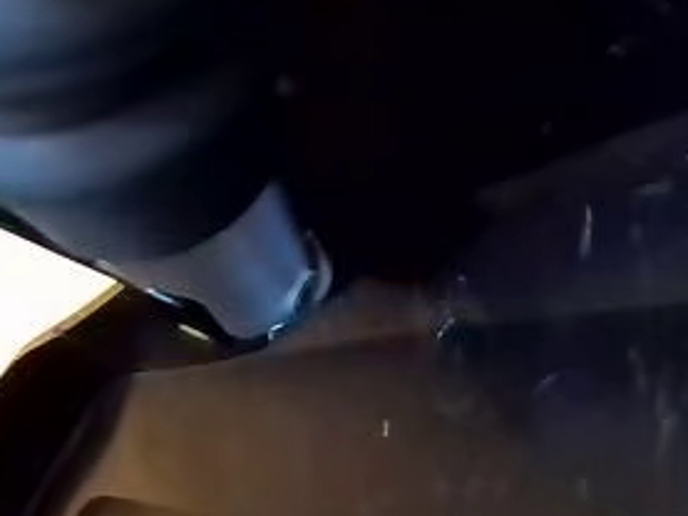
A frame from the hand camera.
Query: From where this photo was taken, how far away is the spot at (194, 110) (cm)? No need to be exact. Return JSON.
Result: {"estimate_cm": 8}
Query: Depth to the spot at (664, 261), please. I need it in cm. No need to be exact. Return JSON.
Result: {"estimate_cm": 8}
Query: How far away from the viewer does the spot at (314, 435) sit (cm)? No need to be exact. Return JSON.
Result: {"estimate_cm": 11}
Query: Work out how far the spot at (83, 202) is from the camera's viewpoint. I need it in cm. No need to be exact. Return JSON.
Result: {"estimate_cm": 8}
Query: Tell me the distance between the camera and the spot at (450, 321). I need it in cm. No need to be exact. Return JSON.
Result: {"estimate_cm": 10}
Query: Need depth of the spot at (95, 514) from the camera. I need it in cm. No need to be exact. Return JSON.
Result: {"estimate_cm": 15}
Query: how far away is the spot at (607, 388) from the camera in this shot
I need it in cm. No need to be exact. Return JSON.
Result: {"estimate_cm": 8}
